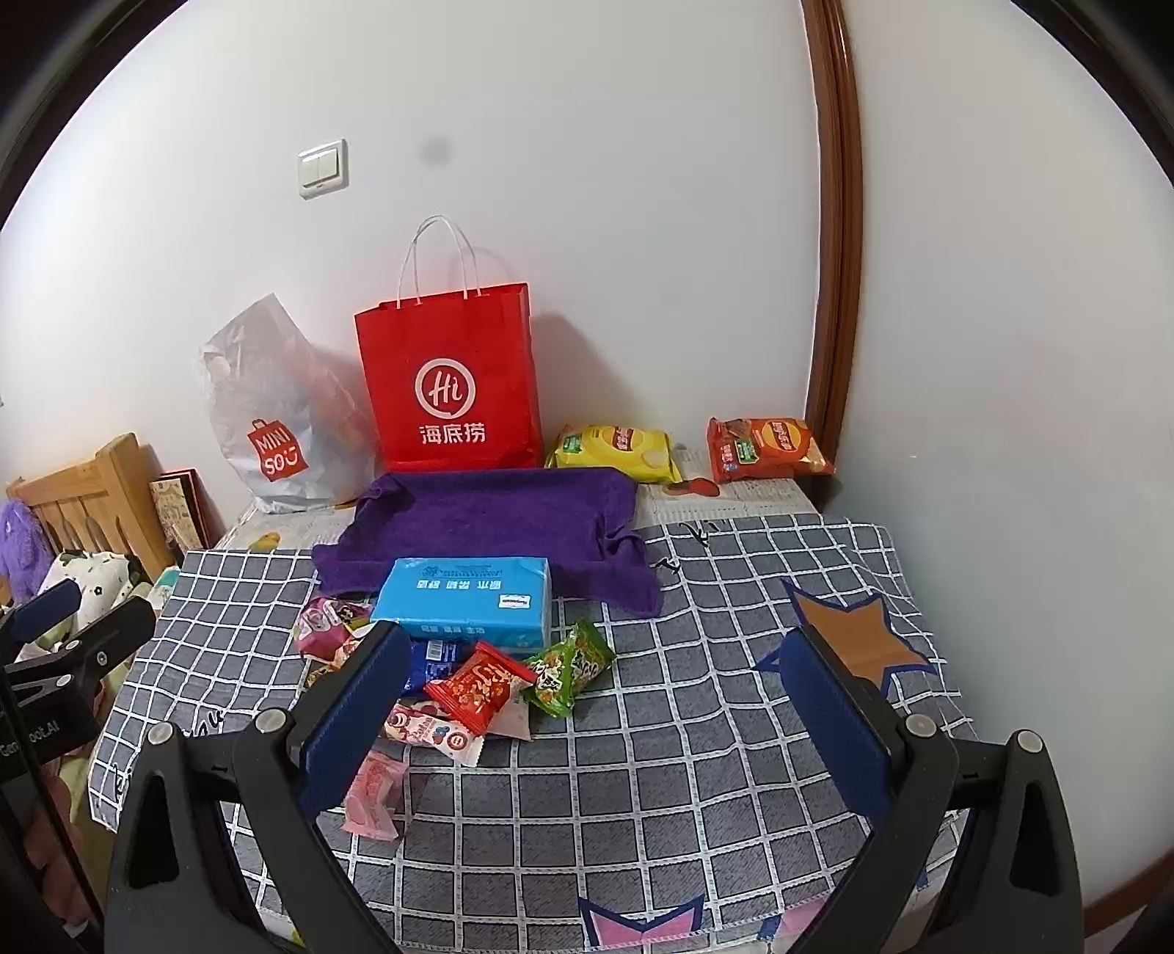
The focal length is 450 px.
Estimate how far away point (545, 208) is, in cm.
54.7
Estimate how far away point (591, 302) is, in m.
0.626
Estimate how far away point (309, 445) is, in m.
0.532
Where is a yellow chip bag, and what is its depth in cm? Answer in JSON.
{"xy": [633, 452], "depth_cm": 64.1}
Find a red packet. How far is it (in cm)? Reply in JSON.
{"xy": [475, 693], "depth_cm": 29.6}
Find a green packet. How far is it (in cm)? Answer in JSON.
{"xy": [564, 667], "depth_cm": 32.5}
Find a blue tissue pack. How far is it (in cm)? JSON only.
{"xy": [495, 601], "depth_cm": 36.7}
